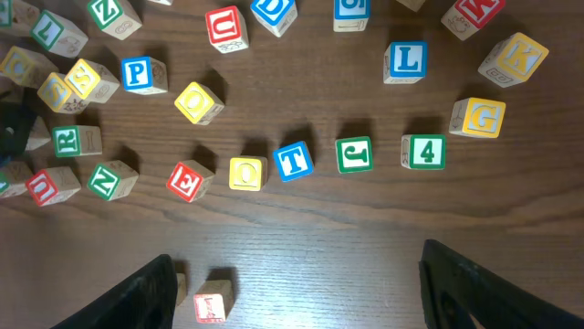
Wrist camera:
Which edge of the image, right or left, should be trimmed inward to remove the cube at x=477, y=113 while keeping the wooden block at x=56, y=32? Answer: right
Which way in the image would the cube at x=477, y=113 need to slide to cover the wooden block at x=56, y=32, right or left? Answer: left
